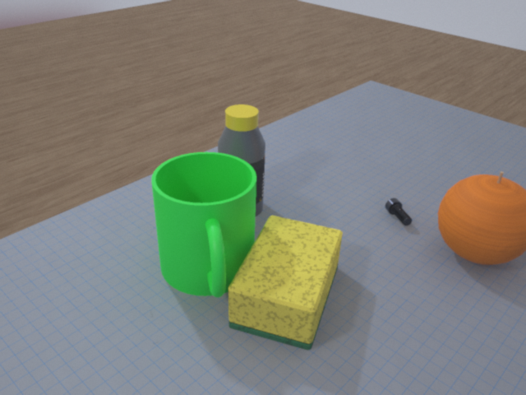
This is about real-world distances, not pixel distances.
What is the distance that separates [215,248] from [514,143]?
0.49 metres

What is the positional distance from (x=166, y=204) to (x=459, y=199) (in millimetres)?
242

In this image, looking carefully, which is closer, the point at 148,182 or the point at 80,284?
the point at 80,284

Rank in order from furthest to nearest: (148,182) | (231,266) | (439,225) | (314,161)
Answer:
(314,161), (148,182), (439,225), (231,266)

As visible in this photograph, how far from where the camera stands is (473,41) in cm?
449.4

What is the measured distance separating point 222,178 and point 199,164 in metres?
0.02

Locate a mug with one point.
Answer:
[200, 219]

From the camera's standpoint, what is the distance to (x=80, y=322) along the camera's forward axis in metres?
0.38

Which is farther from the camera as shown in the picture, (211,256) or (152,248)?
(152,248)

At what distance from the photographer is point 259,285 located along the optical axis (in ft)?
1.17

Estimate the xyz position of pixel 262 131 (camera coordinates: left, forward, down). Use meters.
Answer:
(0.001, 0.662, -0.087)

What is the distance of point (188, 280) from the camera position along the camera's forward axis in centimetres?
39.5

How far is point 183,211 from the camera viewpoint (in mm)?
360

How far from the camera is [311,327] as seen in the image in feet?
1.14

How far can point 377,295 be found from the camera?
410mm

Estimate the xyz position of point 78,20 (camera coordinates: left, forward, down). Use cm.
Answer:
(172.9, 469.5, -165.9)

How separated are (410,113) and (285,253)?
42.7cm

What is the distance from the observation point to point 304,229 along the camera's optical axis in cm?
41.4
